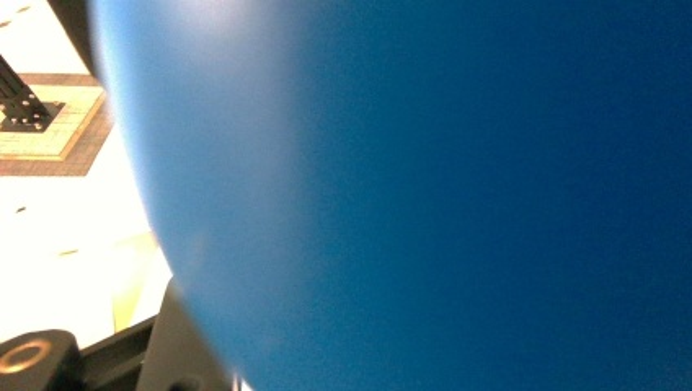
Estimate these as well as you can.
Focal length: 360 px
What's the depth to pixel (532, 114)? It's roughly 4.0 cm from the lens.
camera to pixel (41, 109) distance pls 38.3 cm, roughly.
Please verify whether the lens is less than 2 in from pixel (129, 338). No
